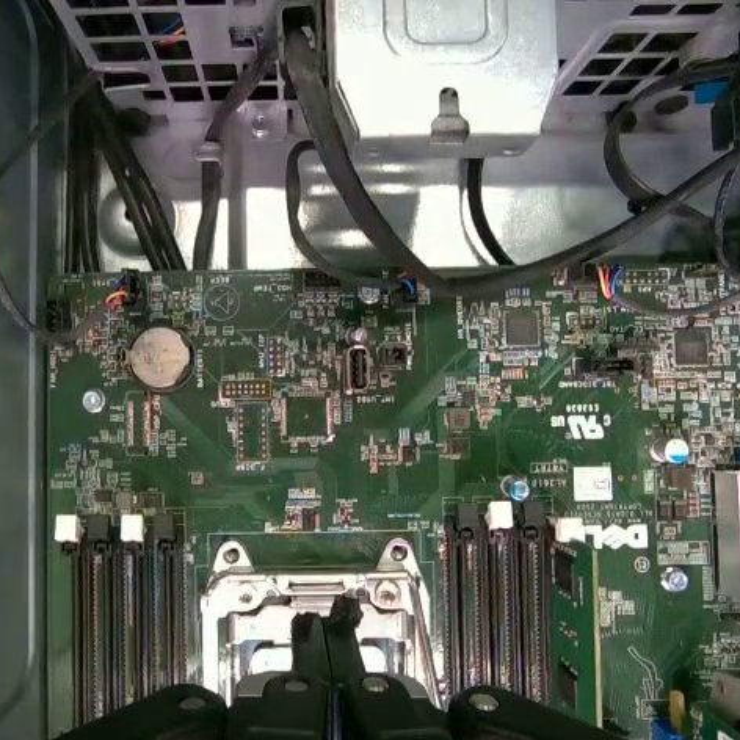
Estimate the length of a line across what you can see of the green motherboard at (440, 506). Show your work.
Actual size ≈ 23.1 cm
Edges: (48, 500), (738, 511)
Size in the image = √((738 - 48)² + (511 - 500)²) = 690 px
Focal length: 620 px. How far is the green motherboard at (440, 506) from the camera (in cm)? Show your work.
Distance = focal length × actual size / size in the image = 620 × 23.1 / 690 = 20.8 cm
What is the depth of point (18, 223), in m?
0.20
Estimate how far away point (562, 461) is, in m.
0.21
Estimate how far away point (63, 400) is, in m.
0.21
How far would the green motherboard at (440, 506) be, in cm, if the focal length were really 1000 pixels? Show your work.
Distance = focal length × actual size / size in the image = 1000 × 23.1 / 690 = 33.5 cm
